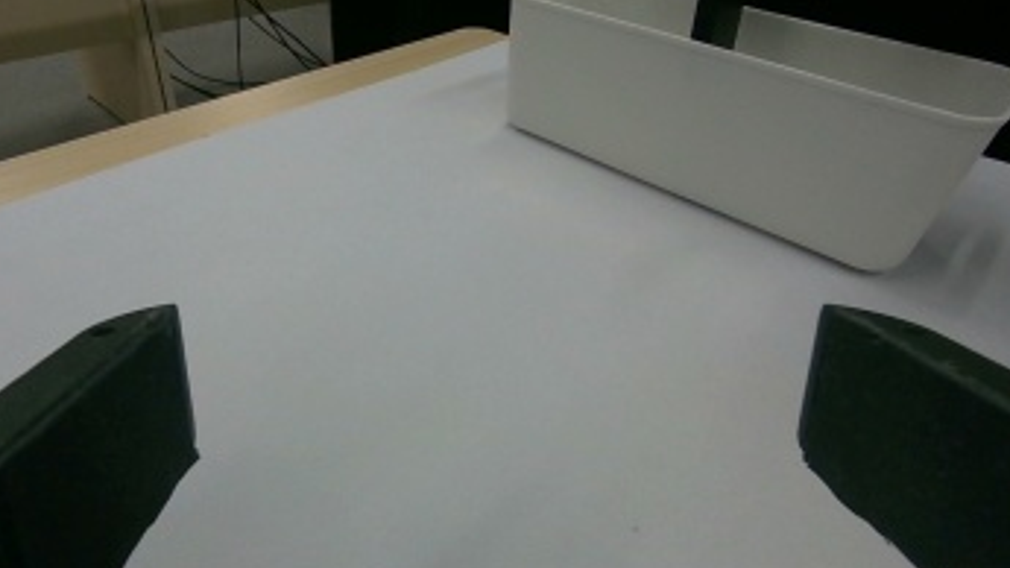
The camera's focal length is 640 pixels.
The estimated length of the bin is 25.9 cm.
